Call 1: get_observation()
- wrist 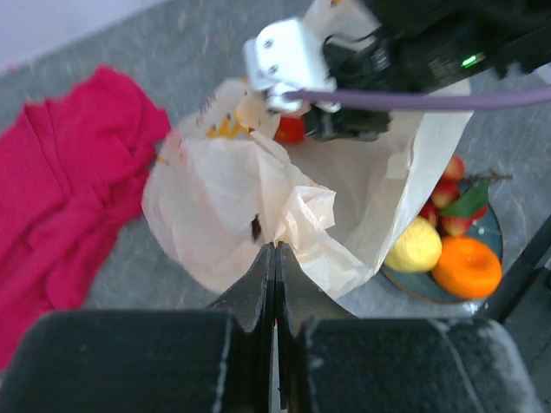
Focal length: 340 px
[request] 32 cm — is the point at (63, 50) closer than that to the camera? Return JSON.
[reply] {"value": false}
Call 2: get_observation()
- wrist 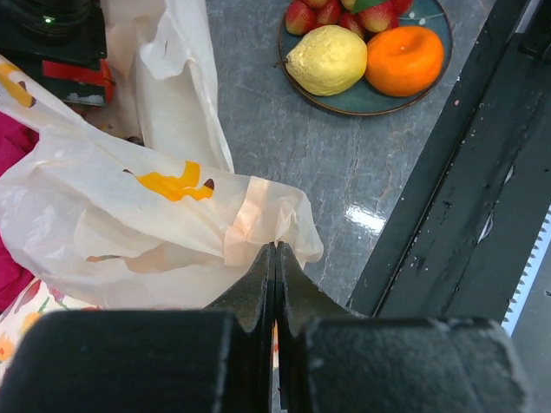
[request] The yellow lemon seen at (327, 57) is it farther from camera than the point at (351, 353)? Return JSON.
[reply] {"value": true}
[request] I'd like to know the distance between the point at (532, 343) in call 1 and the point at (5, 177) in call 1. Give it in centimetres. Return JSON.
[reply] {"value_cm": 73}
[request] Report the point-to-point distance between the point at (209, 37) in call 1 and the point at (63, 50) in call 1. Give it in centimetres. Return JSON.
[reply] {"value_cm": 22}
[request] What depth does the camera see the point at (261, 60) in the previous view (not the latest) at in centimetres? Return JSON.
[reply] {"value_cm": 23}
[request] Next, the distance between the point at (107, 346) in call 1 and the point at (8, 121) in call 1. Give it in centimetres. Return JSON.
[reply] {"value_cm": 58}
